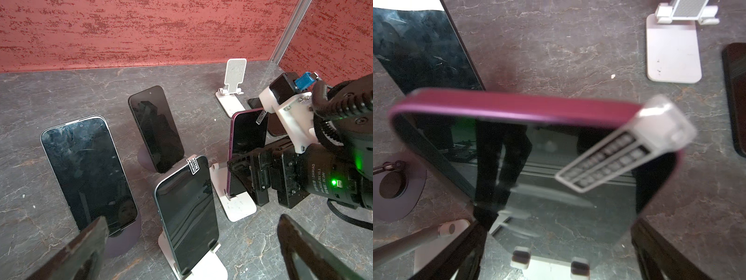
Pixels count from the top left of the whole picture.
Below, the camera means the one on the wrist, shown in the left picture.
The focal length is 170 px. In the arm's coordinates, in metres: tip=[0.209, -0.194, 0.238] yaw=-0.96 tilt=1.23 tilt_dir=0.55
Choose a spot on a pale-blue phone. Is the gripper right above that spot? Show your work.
Pale-blue phone: pixel (185, 207)
Going straight down, the gripper lands at: (165, 274)
Offset right in the image ≈ 0.012 m
Offset up in the image ≈ 0.044 m
Image right, in the arm's axes = (cos(yaw), sin(yaw)) = (cos(-0.96), sin(-0.96)) = (0.574, -0.819)
Image up, in the arm's axes = (-sin(yaw), cos(yaw)) = (0.819, 0.574)
Move = offset right · image right + offset up · image up = 0.012 · (0.574, -0.819) + 0.044 · (0.819, 0.574) = (0.043, 0.015) m
Goal = tip + move = (0.209, -0.194) + (0.043, 0.015) = (0.252, -0.179) m
Length of the move = √(0.043² + 0.015²) = 0.046 m
Lined up (within 0.02 m)? 0.046 ≥ 0.02, so no
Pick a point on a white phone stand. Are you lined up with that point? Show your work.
White phone stand: pixel (238, 207)
Going straight down, the gripper lands at: (165, 274)
Offset right in the image ≈ 0.132 m
Offset up in the image ≈ 0.094 m
Image right, in the arm's axes = (cos(yaw), sin(yaw)) = (cos(-0.96), sin(-0.96)) = (0.574, -0.819)
Image up, in the arm's axes = (-sin(yaw), cos(yaw)) = (0.819, 0.574)
Move = offset right · image right + offset up · image up = 0.132 · (0.574, -0.819) + 0.094 · (0.819, 0.574) = (0.153, -0.054) m
Goal = tip + move = (0.209, -0.194) + (0.153, -0.054) = (0.362, -0.248) m
Length of the move = √(0.153² + (-0.054)²) = 0.162 m
Lined up (within 0.02 m)? 0.162 ≥ 0.02, so no
